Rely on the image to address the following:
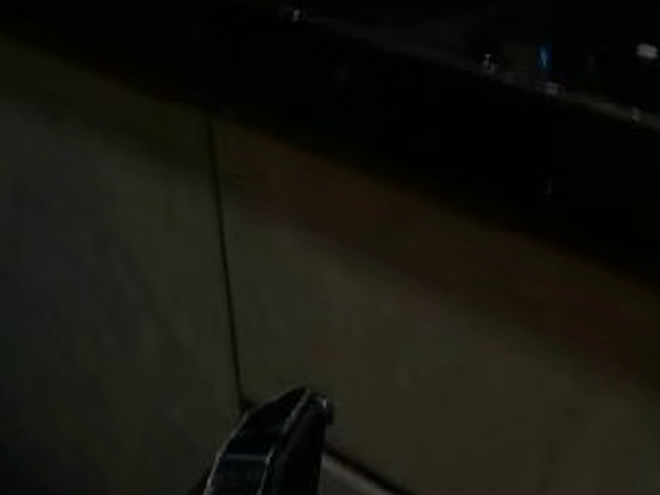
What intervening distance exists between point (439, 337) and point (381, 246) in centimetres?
4.5

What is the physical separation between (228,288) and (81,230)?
0.126 metres

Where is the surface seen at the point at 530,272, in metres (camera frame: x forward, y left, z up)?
(0.294, -0.073, -0.009)

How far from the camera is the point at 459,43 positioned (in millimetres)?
282

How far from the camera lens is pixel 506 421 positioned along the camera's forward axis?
1.107 feet

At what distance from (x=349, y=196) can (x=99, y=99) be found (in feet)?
0.539

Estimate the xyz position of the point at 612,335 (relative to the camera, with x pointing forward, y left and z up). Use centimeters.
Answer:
(28.0, -10.0, -3.1)

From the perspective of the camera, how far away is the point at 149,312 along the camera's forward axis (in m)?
0.506

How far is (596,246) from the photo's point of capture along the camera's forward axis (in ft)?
0.875

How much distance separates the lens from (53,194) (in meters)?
0.520

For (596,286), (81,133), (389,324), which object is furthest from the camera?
(81,133)

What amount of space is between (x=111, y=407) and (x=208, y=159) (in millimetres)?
280

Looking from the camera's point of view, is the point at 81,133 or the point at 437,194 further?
the point at 81,133

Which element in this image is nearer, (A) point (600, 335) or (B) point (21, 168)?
(A) point (600, 335)

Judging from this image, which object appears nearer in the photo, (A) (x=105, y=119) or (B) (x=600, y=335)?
(B) (x=600, y=335)

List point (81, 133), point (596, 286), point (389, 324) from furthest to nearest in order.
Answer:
point (81, 133) → point (389, 324) → point (596, 286)

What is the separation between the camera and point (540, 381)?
314 mm

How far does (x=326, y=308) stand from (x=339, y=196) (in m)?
0.064

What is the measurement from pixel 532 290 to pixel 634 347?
4.3cm

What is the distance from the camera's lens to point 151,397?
0.556 metres

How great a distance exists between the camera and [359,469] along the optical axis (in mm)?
428

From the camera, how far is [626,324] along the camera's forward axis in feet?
0.898

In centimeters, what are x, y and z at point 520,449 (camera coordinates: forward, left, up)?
(33.9, -8.1, -8.7)
